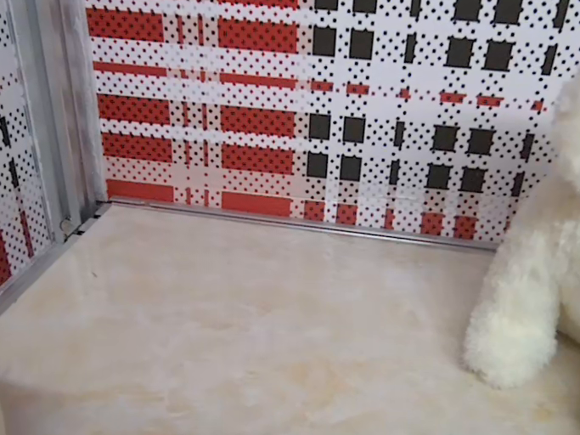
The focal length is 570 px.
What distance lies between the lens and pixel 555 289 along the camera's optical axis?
0.309 metres

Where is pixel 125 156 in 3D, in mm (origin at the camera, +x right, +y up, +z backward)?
(-155, 52, -554)

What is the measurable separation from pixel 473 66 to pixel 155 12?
266 mm

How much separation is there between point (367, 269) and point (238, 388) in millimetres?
153

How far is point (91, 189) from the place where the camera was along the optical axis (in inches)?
21.44

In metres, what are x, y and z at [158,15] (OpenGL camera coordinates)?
(-0.109, 0.156, -0.496)

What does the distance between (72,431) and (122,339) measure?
0.240 feet

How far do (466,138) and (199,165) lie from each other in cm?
24.3

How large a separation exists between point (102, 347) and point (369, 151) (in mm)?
281

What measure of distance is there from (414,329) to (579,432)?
0.369 ft

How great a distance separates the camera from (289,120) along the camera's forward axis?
51.5 centimetres

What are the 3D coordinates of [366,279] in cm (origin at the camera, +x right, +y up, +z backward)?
(5.8, -4.5, -42.4)

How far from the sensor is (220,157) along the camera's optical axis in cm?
53.9

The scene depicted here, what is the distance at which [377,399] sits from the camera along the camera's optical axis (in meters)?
0.316

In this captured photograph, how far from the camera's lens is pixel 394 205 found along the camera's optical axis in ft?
1.753

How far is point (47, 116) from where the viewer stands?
49.7 cm

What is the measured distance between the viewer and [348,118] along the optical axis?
0.506m

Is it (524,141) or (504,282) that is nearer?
(504,282)

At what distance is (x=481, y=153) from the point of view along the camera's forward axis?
502 millimetres

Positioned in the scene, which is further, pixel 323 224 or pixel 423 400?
pixel 323 224
